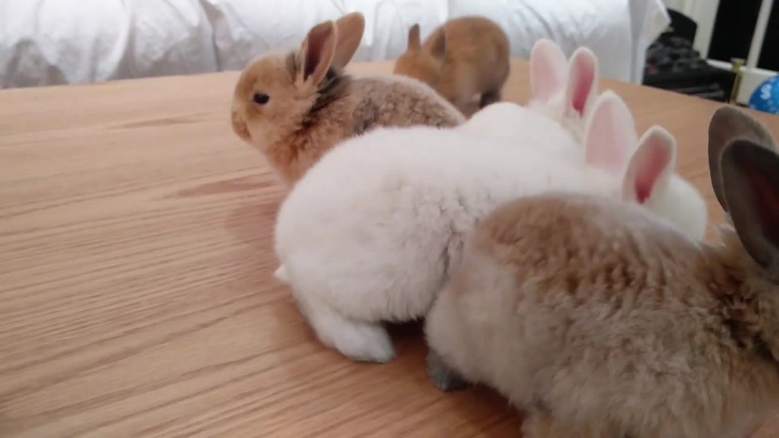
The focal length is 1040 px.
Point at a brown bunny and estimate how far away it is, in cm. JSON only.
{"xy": [325, 100], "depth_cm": 59.4}
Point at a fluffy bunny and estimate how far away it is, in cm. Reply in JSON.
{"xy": [422, 216], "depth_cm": 43.7}
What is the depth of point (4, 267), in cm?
53.2
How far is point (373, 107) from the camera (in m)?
0.571
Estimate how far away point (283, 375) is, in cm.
45.5
